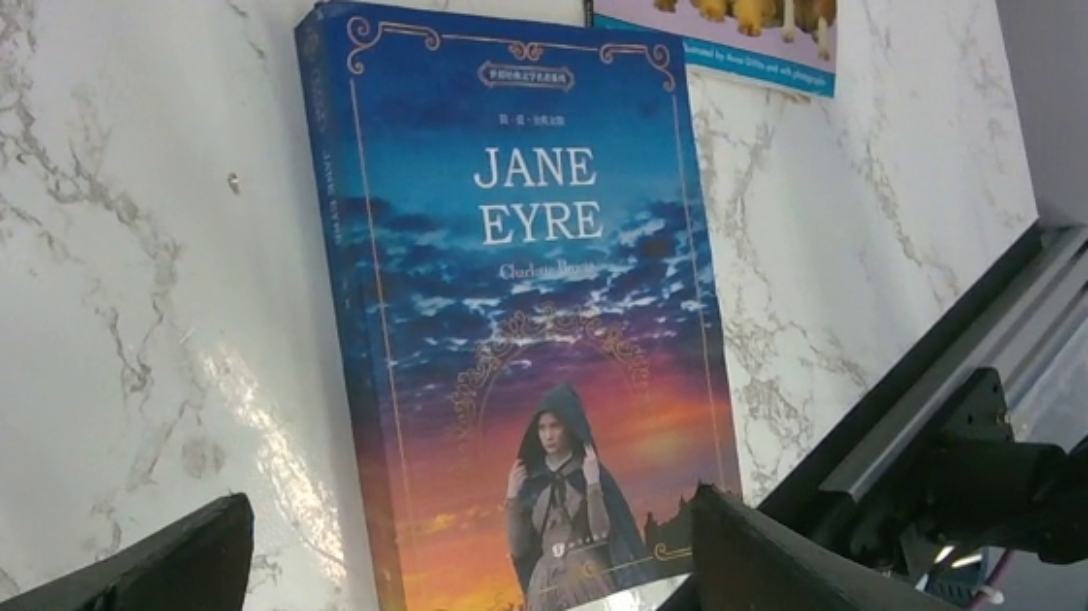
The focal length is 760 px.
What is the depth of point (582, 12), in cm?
31.2
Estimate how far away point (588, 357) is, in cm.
28.0
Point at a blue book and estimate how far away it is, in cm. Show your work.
Location: (516, 299)
Edge pixels: (486, 19), (570, 606)
Size in pixels = sqrt((570 - 486)**2 + (606 - 19)**2) = 593 px
Physical size ~ 20.7 cm
Distance from the camera = focal length * physical size / size in pixels = 760 * 20.7 / 593 = 26.5 cm
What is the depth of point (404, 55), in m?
0.239
